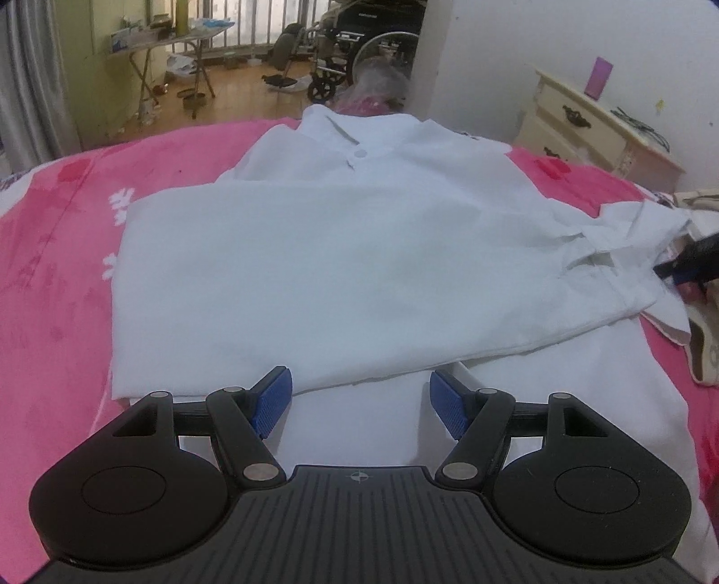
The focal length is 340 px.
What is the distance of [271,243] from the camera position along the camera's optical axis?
0.647ft

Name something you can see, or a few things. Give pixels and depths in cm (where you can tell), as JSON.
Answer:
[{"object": "collar button", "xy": [359, 153], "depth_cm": 29.1}, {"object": "pink bedspread", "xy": [59, 279]}, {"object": "white shirt", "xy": [314, 268], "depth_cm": 19.4}, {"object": "bunched sleeve", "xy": [628, 237], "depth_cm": 26.3}]

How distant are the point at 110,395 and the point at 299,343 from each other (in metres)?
0.11

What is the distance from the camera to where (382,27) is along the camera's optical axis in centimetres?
121.4

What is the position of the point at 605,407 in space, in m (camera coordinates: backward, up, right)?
(-0.173, -0.074, 0.163)

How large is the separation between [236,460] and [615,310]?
28.0 centimetres

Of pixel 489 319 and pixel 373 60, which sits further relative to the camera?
pixel 373 60

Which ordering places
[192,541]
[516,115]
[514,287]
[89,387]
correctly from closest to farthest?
[192,541], [89,387], [514,287], [516,115]

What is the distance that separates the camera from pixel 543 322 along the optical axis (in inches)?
7.79

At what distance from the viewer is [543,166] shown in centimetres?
38.8

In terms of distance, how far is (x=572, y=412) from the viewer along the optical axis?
0.08 metres

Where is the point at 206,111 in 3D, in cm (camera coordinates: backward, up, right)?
(-145.5, 98.5, -82.2)

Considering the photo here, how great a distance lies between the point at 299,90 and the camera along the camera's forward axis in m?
1.64

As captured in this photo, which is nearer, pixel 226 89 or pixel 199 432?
pixel 199 432

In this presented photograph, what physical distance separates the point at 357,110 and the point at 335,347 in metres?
1.40

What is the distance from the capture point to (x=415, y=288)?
0.20 metres

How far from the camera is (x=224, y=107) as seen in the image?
1490 millimetres

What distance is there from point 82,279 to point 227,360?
0.465 ft
